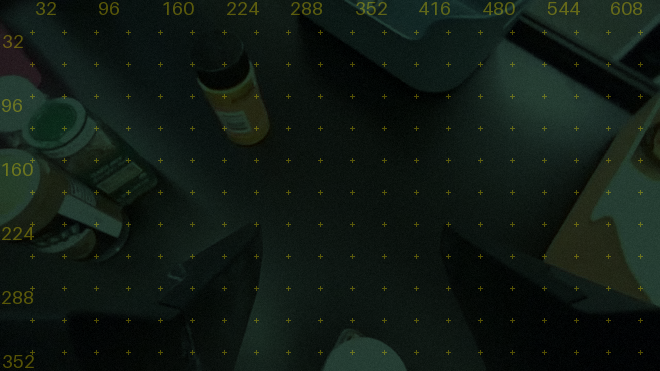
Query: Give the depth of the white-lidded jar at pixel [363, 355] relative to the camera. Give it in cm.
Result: 17.7
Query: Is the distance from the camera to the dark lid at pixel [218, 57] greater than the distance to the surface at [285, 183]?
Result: no
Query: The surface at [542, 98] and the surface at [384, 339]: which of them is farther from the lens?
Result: surface at [542, 98]
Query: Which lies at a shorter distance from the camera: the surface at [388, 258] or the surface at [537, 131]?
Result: surface at [388, 258]
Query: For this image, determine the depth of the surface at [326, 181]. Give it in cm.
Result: 33.5
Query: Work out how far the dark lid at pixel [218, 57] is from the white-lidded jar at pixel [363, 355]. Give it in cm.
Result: 23.0
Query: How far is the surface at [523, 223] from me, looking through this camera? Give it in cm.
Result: 31.3
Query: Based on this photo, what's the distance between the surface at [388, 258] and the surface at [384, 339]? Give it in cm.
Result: 6.8
